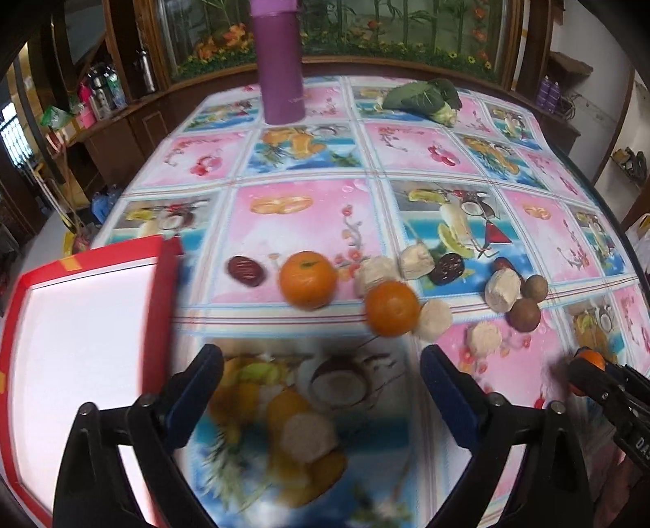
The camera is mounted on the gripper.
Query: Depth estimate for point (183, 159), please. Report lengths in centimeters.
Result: 27.7 cm.
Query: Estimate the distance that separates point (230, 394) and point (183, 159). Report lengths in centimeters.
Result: 29.6 cm.
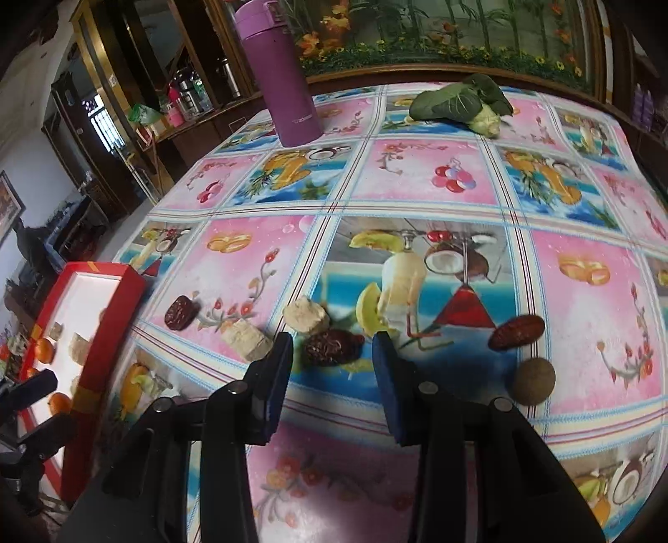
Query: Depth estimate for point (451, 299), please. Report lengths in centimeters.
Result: 13.3 cm.
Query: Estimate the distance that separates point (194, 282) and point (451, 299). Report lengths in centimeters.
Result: 19.7 cm.
